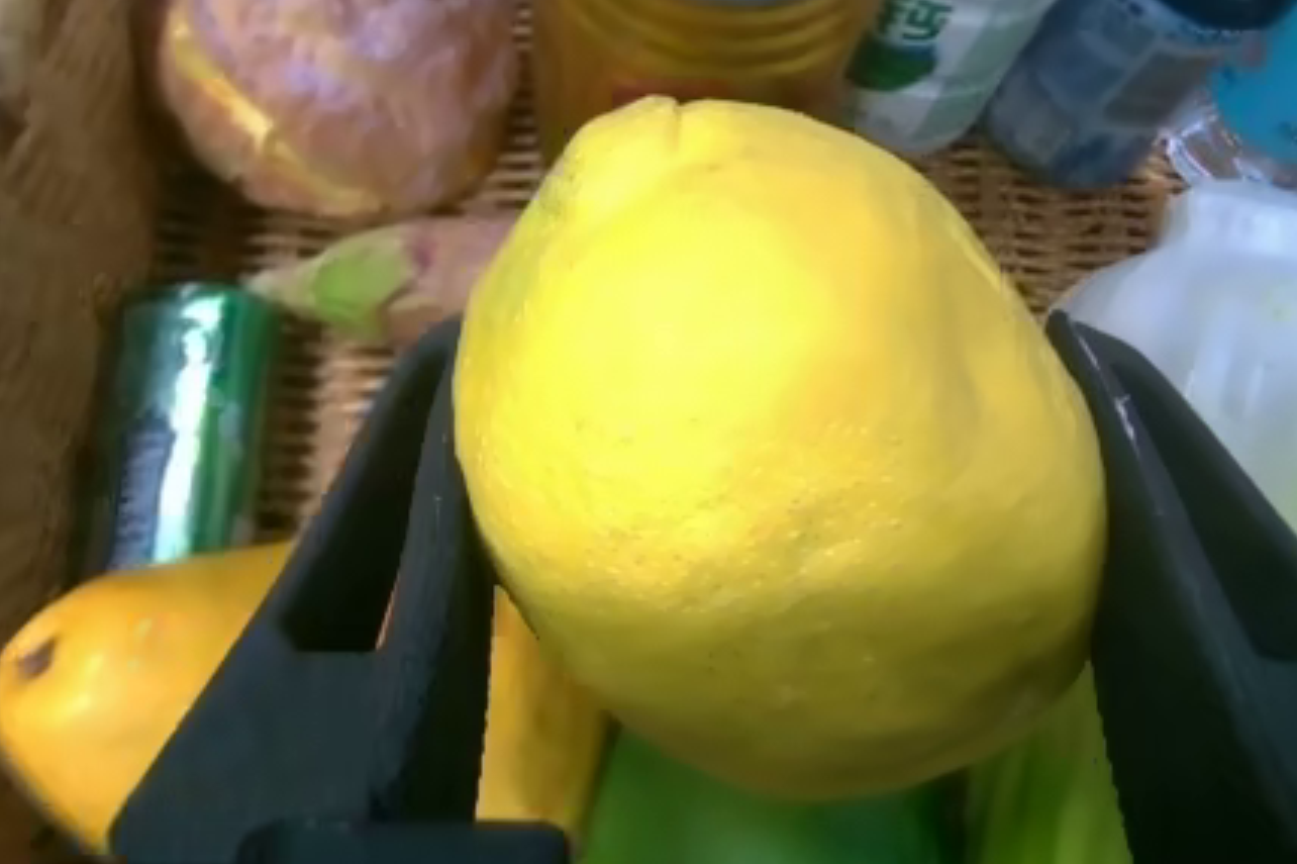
Prompt: The big yellow lemon — depth, in millimetres?
Response: ~83 millimeters

Prompt: The big yellow lemon: how wide, in millimetres?
Response: ~76 millimeters

